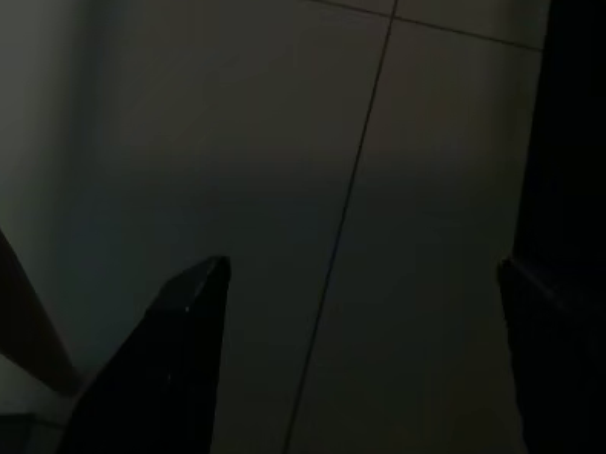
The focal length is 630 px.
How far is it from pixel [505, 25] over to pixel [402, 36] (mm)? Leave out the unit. 145
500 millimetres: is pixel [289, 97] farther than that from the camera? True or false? true
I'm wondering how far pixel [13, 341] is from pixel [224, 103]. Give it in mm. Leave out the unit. 460
